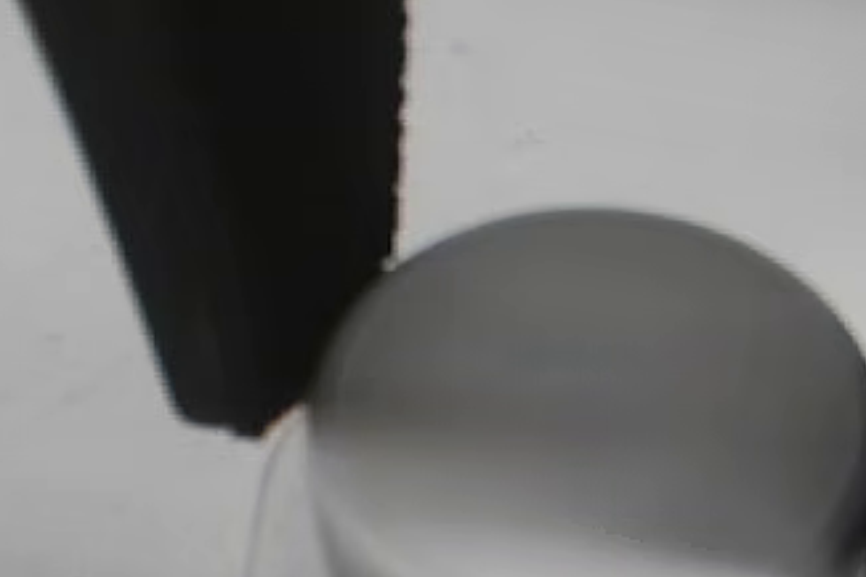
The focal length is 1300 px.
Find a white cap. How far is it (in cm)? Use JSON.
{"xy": [596, 429], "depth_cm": 8.1}
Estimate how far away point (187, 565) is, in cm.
19.8
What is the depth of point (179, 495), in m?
0.206
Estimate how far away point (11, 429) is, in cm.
21.3
